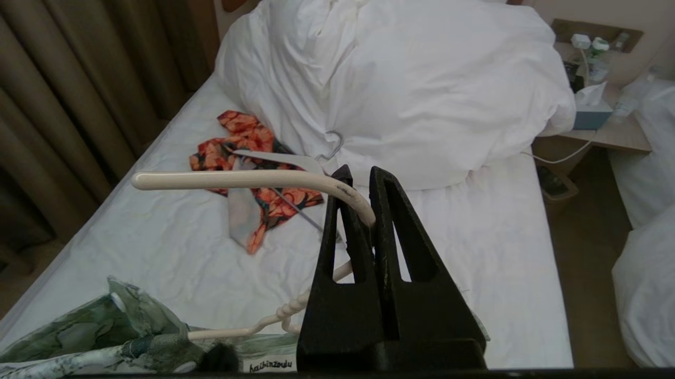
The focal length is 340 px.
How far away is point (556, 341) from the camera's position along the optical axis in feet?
2.351

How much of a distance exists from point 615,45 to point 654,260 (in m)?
0.942

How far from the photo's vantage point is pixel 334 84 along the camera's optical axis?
0.876m

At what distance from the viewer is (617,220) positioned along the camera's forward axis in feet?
5.262

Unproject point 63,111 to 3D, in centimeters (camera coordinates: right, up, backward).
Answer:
(-111.2, 31.3, -137.0)

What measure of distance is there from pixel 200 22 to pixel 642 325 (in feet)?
7.373

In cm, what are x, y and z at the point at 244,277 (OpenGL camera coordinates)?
(-21.9, -20.6, -79.0)

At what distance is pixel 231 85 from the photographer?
113.7 cm

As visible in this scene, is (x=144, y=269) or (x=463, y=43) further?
(x=463, y=43)

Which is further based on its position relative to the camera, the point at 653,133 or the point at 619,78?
the point at 619,78

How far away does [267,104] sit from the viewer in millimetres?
1021

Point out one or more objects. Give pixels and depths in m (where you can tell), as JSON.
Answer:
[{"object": "big white duvet", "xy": [422, 79], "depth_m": 0.841}, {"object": "orange garment", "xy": [254, 135], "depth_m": 1.020}, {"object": "cream hanger", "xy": [238, 179]}]

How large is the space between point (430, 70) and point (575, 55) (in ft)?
3.346

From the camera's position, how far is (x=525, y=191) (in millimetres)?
991

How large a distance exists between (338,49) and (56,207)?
131.7 centimetres

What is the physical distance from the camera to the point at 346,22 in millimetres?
884

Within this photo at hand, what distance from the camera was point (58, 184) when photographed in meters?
1.382

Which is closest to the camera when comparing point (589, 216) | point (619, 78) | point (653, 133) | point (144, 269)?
point (144, 269)
